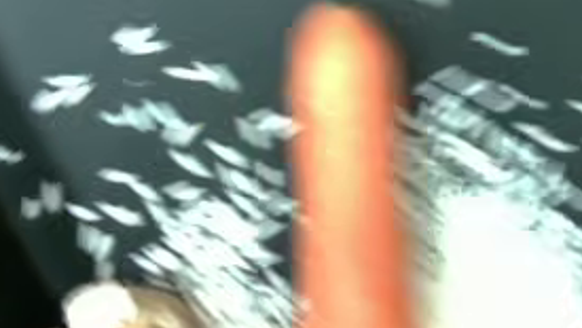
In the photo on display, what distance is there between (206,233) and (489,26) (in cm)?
8.3

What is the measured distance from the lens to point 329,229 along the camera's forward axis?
155 millimetres

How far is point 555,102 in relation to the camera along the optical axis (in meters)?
0.155

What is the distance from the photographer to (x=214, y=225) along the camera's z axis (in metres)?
0.172

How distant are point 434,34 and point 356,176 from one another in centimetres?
3.7

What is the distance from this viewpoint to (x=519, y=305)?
0.562 ft

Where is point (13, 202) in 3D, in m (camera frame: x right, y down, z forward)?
(-0.063, 0.009, 0.174)

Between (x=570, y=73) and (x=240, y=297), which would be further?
(x=240, y=297)

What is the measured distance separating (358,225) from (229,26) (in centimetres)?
5.2

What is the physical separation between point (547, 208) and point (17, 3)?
0.128 m

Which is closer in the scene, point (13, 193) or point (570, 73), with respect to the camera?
point (570, 73)

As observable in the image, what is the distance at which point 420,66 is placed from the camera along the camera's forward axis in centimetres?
15.6

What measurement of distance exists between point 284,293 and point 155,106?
55 mm

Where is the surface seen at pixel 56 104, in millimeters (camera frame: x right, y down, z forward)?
(-51, -13, 167)

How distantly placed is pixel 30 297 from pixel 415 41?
109 mm

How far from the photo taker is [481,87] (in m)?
0.156

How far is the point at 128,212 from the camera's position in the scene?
173 mm

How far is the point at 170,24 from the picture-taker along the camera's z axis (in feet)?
0.521

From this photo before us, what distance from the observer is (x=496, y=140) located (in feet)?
0.523

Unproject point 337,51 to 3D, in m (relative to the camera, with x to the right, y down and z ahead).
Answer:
(0.010, -0.024, 0.149)
